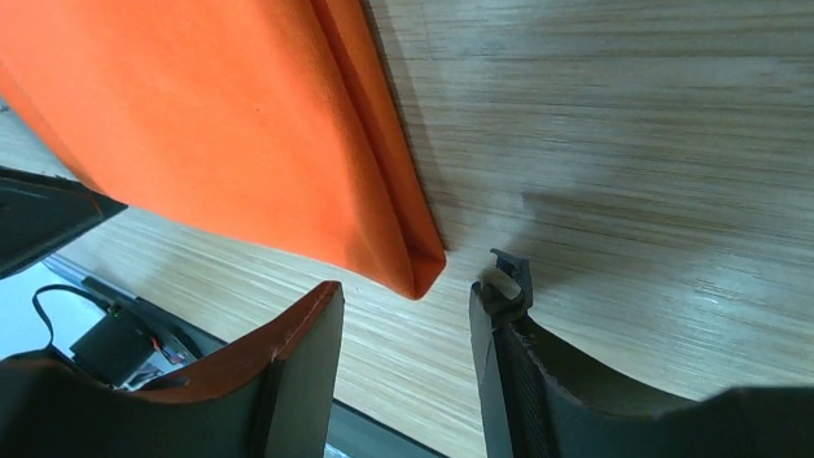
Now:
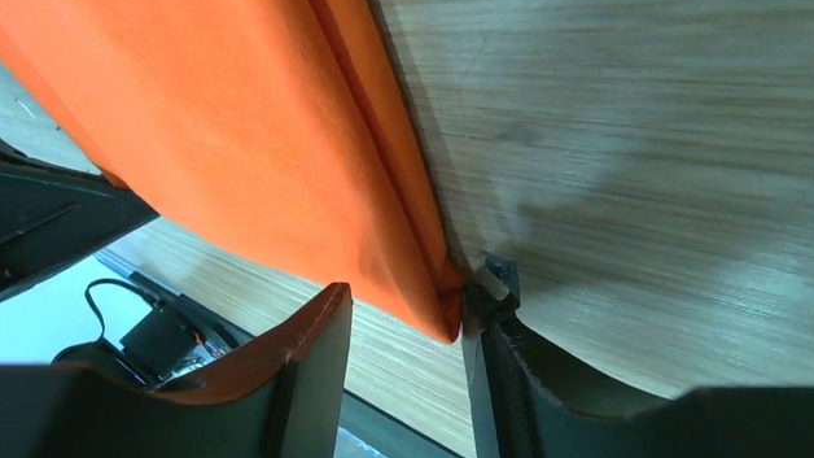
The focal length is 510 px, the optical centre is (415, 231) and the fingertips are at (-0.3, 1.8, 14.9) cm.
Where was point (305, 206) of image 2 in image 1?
[268, 155]
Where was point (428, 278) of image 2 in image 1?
[400, 234]
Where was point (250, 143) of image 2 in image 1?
[206, 86]
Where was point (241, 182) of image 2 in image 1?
[202, 135]
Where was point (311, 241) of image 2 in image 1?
[276, 199]
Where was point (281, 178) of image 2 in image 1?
[242, 123]
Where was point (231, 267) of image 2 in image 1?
[194, 258]
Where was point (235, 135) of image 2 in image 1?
[189, 77]
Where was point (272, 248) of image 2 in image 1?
[236, 214]
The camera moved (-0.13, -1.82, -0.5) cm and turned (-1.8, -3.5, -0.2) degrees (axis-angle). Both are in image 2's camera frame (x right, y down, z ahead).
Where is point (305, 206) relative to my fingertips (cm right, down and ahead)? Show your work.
Same point in image 1: (268, 155)
Lens distortion: small
Corrected for the turn = (268, 155) rotated by (1.8, 3.5, 0.2) degrees = (301, 139)
Shift in y = 139 − 206 = -67 px
Pixels from centre = 139 − 231 = -92 px
Depth = (focal length × move down − pixels from centre × move ahead) ÷ shift = (510 × (-1.82) − (-92) × (-0.5)) ÷ (-67) = (-928.2 − 46) ÷ (-67) = -974.2 ÷ (-67) = 14.5 cm
Right of the camera = (x − centre x) × depth ÷ focal length = (305 − 415) × 14.5 ÷ 510 = -3.1 cm
Down from the camera = (y − centre y) × depth ÷ focal length = (206 − 231) × 14.5 ÷ 510 = -0.7 cm
From the fingertips = (right, down, depth) − fingertips = (-3.1, -0.7, 14.5) − (-0.3, 1.8, 14.9) = (-2.8, -2.5, -0.4) cm
Is that point where the fingertips would close? no
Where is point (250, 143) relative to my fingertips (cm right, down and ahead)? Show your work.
Same point in image 1: (206, 86)
Lens distortion: small
Corrected for the turn = (206, 86) rotated by (1.8, 3.5, 0.2) degrees = (240, 71)
Shift in y = 71 − 143 = -72 px
Pixels from centre = 71 − 231 = -160 px
Depth = (focal length × move down − pixels from centre × move ahead) ÷ shift = (510 × (-1.82) − (-160) × (-0.5)) ÷ (-72) = (-928.2 − 80) ÷ (-72) = -1008.2 ÷ (-72) = 14.0 cm
Right of the camera = (x − centre x) × depth ÷ focal length = (250 − 415) × 14.0 ÷ 510 = -4.5 cm
Down from the camera = (y − centre y) × depth ÷ focal length = (143 − 231) × 14.0 ÷ 510 = -2.4 cm
From the fingertips = (right, down, depth) − fingertips = (-4.5, -2.4, 14.0) − (-0.3, 1.8, 14.9) = (-4.2, -4.2, -0.9) cm
Is that point where the fingertips would close? no
